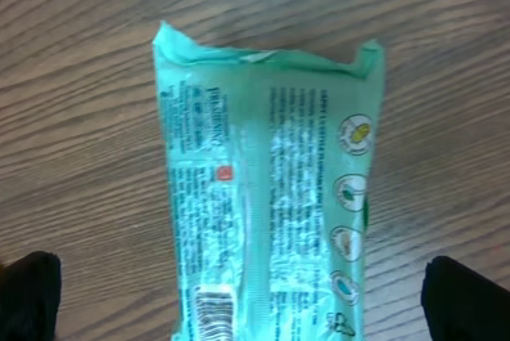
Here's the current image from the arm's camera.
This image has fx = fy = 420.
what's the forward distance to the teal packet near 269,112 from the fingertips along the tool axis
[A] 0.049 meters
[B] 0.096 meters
A
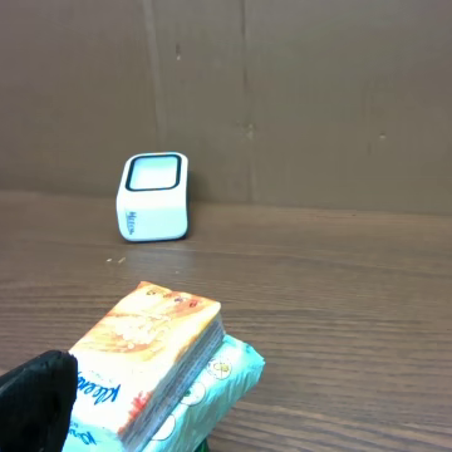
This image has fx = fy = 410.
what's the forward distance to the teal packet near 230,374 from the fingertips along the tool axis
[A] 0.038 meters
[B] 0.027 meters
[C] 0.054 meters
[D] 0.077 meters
D
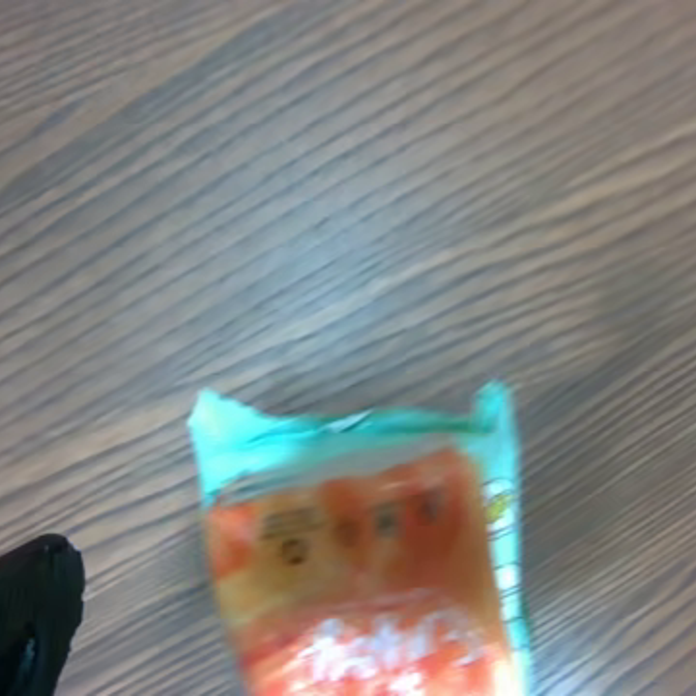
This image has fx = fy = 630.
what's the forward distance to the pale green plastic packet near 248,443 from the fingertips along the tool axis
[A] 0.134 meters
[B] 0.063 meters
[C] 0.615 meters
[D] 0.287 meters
A
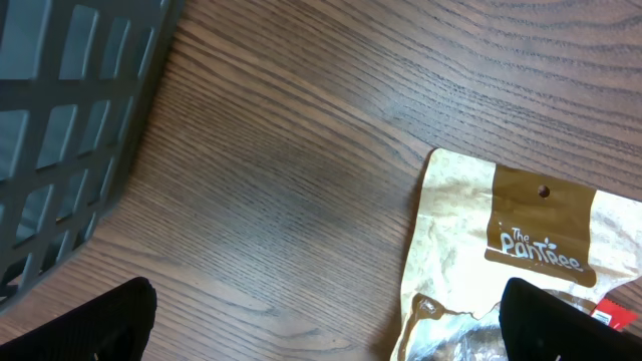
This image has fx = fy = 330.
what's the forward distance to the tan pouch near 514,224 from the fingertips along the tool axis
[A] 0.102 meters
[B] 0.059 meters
A
